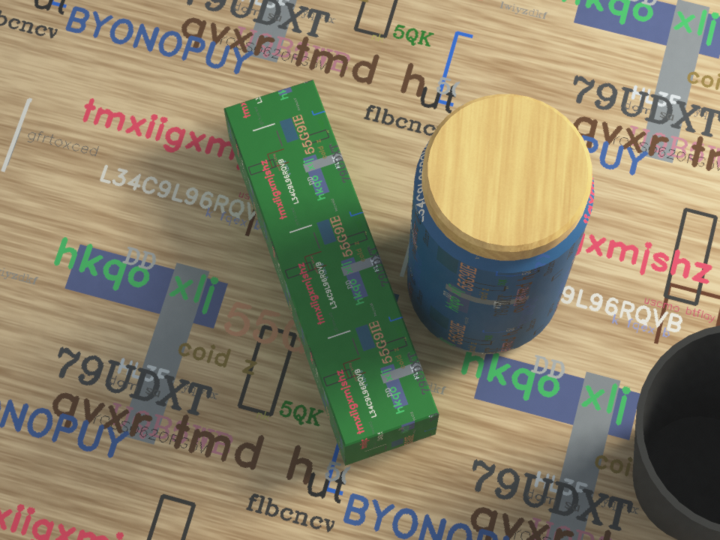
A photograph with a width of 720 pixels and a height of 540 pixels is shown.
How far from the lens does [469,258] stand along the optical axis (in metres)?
0.73

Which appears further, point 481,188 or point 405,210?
point 405,210

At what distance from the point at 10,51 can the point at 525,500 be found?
34.8cm

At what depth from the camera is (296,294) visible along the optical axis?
817 millimetres

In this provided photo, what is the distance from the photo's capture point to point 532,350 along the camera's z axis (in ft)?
2.79

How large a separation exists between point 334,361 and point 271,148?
0.11 m

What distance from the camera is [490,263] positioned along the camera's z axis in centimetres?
72.6

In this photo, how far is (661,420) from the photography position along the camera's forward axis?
823mm

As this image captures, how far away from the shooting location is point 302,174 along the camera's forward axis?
836 mm

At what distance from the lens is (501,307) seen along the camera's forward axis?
0.77 metres

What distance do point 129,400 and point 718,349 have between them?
0.28 m

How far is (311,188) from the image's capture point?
83.4 cm

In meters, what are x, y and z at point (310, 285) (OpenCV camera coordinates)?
(-0.023, 0.007, 0.818)

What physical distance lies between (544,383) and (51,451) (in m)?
0.24

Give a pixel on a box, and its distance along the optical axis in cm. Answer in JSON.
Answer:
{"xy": [331, 273], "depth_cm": 82.0}

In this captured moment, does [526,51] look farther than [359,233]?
Yes

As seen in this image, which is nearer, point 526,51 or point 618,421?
point 618,421

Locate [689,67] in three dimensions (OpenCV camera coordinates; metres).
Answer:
(0.169, -0.104, 0.899)
